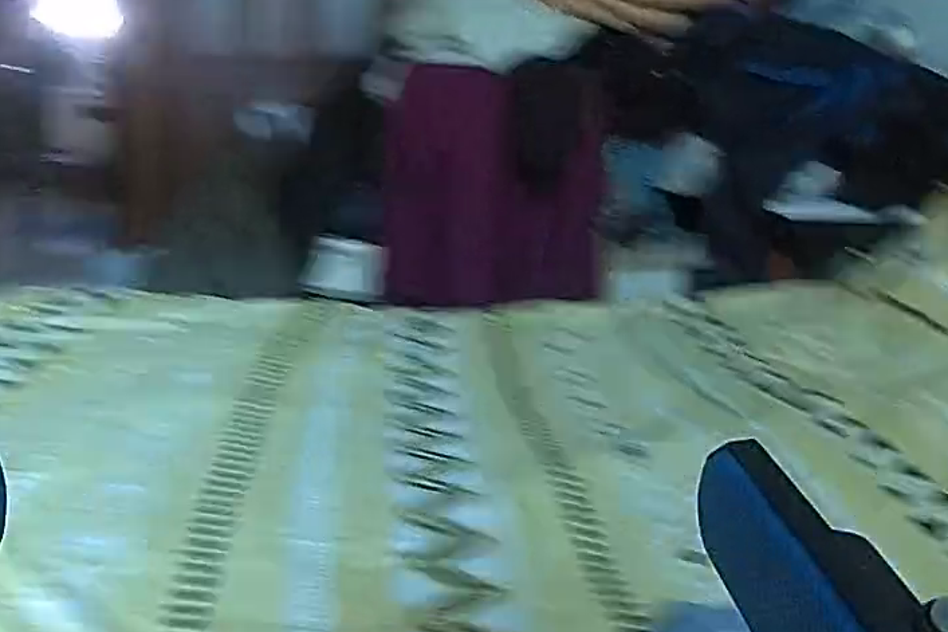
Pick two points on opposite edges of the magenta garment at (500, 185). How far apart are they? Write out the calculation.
Real size ≈ 45.7 cm
Endpoints: (384, 185), (602, 185)
Apparent size = 602 − 384 = 218 px
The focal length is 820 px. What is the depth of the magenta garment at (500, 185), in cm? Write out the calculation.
Distance from the camera = focal length × real size / apparent size = 820 × 45.7 / 218 = 171.9 cm
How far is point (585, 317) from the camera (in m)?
1.330
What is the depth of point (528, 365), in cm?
109.4
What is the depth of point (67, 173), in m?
2.553
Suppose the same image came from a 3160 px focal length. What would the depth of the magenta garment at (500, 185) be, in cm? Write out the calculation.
Distance from the camera = focal length × real size / apparent size = 3160 × 45.7 / 218 = 662.4 cm
